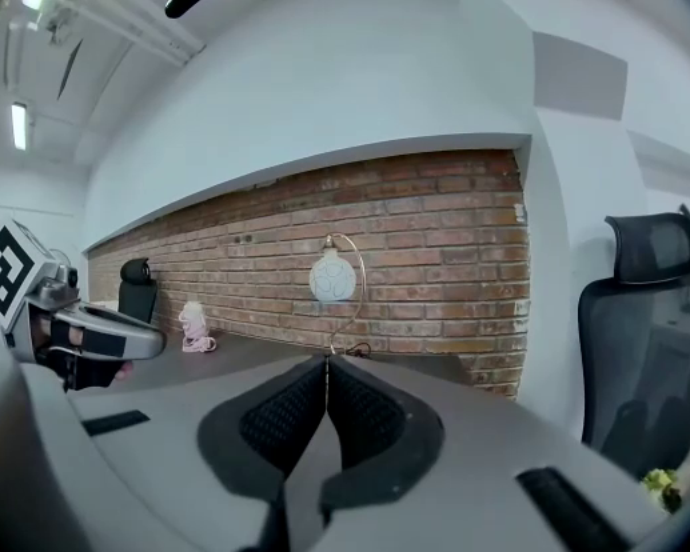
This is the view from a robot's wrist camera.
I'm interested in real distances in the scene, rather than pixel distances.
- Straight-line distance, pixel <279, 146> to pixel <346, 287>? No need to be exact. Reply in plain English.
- Estimated: 53 centimetres.
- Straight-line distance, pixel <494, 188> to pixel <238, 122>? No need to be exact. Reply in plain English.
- Estimated: 102 centimetres.
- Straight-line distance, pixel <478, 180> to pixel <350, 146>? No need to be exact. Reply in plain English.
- Estimated: 44 centimetres.
